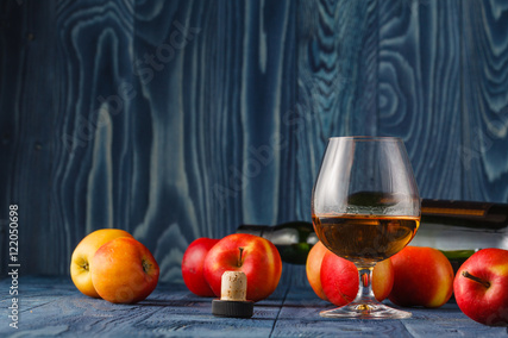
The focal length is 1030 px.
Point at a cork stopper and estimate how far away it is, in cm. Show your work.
Pixel: (233, 296)
Endpoints: (232, 317), (233, 270)
Span in pixels = √((233 − 232)² + (317 − 270)²) = 47 px
Actual span ≈ 3.5 cm
Distance = focal length × actual span / span in pixels = 1030 × 3.5 / 47 = 76.7 cm
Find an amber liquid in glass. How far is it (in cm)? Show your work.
Pixel: (365, 236)
Endpoints: (317, 233), (413, 236)
Span in pixels = √((413 − 317)² + (236 − 233)²) = 96 px
Actual span ≈ 7.1 cm
Distance = focal length × actual span / span in pixels = 1030 × 7.1 / 96 = 76.2 cm
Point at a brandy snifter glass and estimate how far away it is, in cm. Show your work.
Pixel: (367, 211)
Endpoints: (364, 137), (367, 318)
Span in pixels = √((367 − 364)² + (318 − 137)²) = 181 px
Actual span ≈ 13.4 cm
Distance = focal length × actual span / span in pixels = 1030 × 13.4 / 181 = 76.3 cm
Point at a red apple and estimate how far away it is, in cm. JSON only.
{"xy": [495, 287], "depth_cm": 75.3}
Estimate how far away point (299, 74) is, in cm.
111.8
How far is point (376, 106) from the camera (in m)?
1.109
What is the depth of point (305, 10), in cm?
112.0
